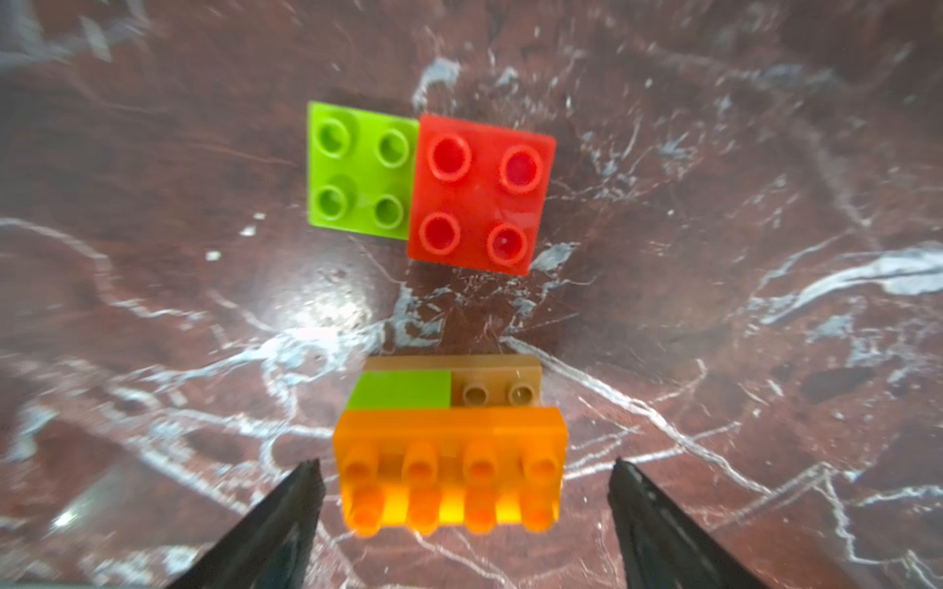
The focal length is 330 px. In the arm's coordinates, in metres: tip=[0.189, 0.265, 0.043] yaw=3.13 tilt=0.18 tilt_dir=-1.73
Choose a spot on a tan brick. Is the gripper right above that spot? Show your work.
Tan brick: pixel (498, 392)
Where the gripper would land: (465, 477)
Error right in the picture ≈ 0.011 m
Error up in the picture ≈ 0.011 m
Picture right, in the arm's axes = (cos(yaw), sin(yaw)) = (cos(3.13), sin(3.13)) = (-1.000, 0.012)
Picture up, in the arm's axes = (-sin(yaw), cos(yaw)) = (-0.012, -1.000)
Move = error right * picture right + error up * picture up = 0.011 * (-1.000, 0.012) + 0.011 * (-0.012, -1.000) = (-0.011, -0.011) m
Goal = tip + move = (0.189, 0.265) + (-0.011, -0.011) = (0.178, 0.254) m
Length of the move = sqrt((-0.011)^2 + (-0.011)^2) = 0.016 m
Lined up (within 0.02 m)? 0.016 < 0.02, so yes
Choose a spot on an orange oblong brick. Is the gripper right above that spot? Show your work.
Orange oblong brick: pixel (449, 434)
Where the gripper would land: (465, 477)
Error right in the picture ≈ -0.005 m
Error up in the picture ≈ 0.015 m
Picture right, in the arm's axes = (cos(yaw), sin(yaw)) = (cos(3.13), sin(3.13)) = (-1.000, 0.012)
Picture up, in the arm's axes = (-sin(yaw), cos(yaw)) = (-0.012, -1.000)
Move = error right * picture right + error up * picture up = -0.005 * (-1.000, 0.012) + 0.015 * (-0.012, -1.000) = (0.005, -0.015) m
Goal = tip + move = (0.189, 0.265) + (0.005, -0.015) = (0.194, 0.250) m
Length of the move = sqrt(0.005^2 + (-0.015)^2) = 0.016 m
Lined up (within 0.02 m)? 0.016 < 0.02, so yes
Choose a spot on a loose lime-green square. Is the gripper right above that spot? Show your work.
Loose lime-green square: pixel (356, 169)
Where the gripper would land: (465, 477)
Error right in the picture ≈ -0.032 m
Error up in the picture ≈ 0.079 m
Picture right, in the arm's axes = (cos(yaw), sin(yaw)) = (cos(3.13), sin(3.13)) = (-1.000, 0.012)
Picture up, in the arm's axes = (-sin(yaw), cos(yaw)) = (-0.012, -1.000)
Move = error right * picture right + error up * picture up = -0.032 * (-1.000, 0.012) + 0.079 * (-0.012, -1.000) = (0.031, -0.079) m
Goal = tip + move = (0.189, 0.265) + (0.031, -0.079) = (0.220, 0.186) m
Length of the move = sqrt(0.031^2 + (-0.079)^2) = 0.085 m
Lined up (within 0.02 m)? 0.085 >= 0.02, so no
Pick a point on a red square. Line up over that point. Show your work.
Red square: pixel (483, 193)
Where the gripper would land: (465, 477)
Error right in the picture ≈ 0.003 m
Error up in the picture ≈ 0.073 m
Picture right, in the arm's axes = (cos(yaw), sin(yaw)) = (cos(3.13), sin(3.13)) = (-1.000, 0.012)
Picture up, in the arm's axes = (-sin(yaw), cos(yaw)) = (-0.012, -1.000)
Move = error right * picture right + error up * picture up = 0.003 * (-1.000, 0.012) + 0.073 * (-0.012, -1.000) = (-0.004, -0.073) m
Goal = tip + move = (0.189, 0.265) + (-0.004, -0.073) = (0.185, 0.192) m
Length of the move = sqrt((-0.004)^2 + (-0.073)^2) = 0.073 m
Already lined up (within 0.02 m)? 0.073 >= 0.02, so no
